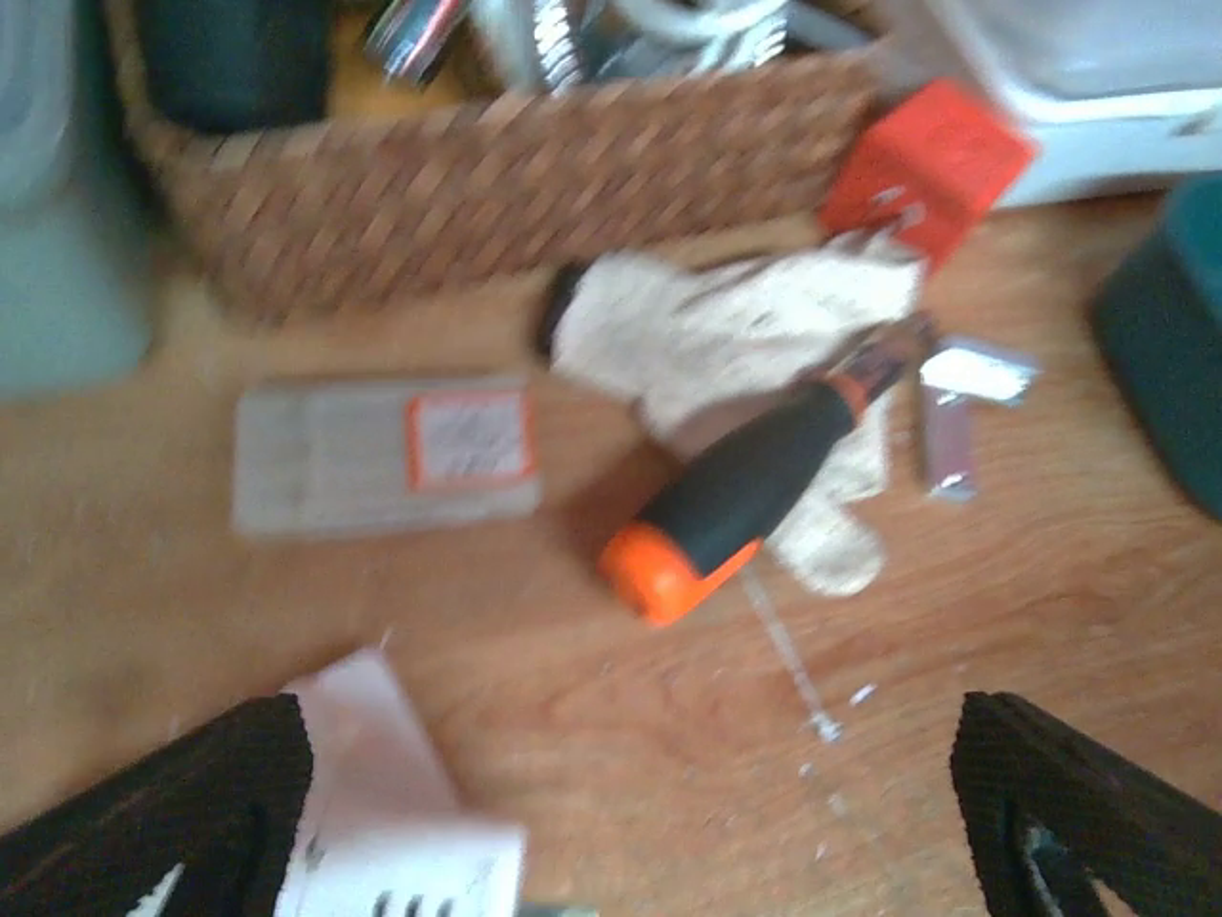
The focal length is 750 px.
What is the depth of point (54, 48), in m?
0.183
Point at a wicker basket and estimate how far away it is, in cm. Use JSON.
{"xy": [329, 218], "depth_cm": 24.0}
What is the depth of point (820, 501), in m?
0.283
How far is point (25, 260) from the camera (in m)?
0.190
